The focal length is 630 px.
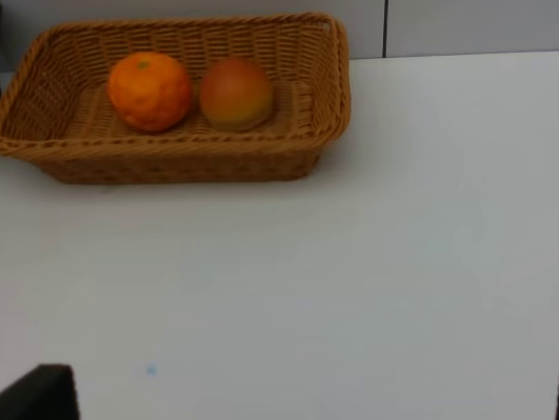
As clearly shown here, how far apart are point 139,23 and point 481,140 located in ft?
1.137

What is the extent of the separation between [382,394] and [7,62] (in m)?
0.546

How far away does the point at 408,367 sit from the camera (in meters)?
0.422

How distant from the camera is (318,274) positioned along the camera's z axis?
1.596 feet

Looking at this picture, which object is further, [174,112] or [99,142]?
[174,112]

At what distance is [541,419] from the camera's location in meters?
0.389

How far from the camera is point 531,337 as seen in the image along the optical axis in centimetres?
43.1

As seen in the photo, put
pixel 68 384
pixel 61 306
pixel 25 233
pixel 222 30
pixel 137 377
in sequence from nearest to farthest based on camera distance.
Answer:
pixel 68 384, pixel 137 377, pixel 61 306, pixel 25 233, pixel 222 30

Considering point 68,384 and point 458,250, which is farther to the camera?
point 458,250

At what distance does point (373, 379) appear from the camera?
1.373 ft

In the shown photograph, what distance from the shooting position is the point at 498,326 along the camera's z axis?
439mm

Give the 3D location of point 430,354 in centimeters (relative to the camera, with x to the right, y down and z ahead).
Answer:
(10.2, 9.8, 42.8)

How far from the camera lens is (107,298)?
1.599 ft

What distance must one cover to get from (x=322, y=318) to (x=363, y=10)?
0.344 metres

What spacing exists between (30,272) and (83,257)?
0.042 meters

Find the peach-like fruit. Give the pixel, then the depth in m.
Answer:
[238,93], 0.569 m

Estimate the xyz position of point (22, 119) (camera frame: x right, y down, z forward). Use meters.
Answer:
(-0.224, -0.079, 0.567)

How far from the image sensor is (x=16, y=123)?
1.826 ft

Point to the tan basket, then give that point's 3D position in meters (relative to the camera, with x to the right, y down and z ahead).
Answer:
[170, 165], at (-0.092, -0.037, 0.538)
